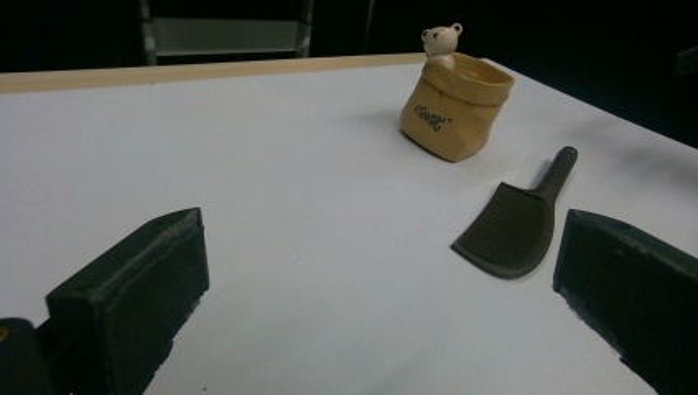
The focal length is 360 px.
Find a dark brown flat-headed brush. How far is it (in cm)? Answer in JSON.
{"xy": [502, 242], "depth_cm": 24.4}
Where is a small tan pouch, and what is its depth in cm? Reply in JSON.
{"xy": [458, 96], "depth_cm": 29.5}
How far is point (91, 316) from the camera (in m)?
0.052
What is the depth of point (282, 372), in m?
0.155
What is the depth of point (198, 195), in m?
0.232
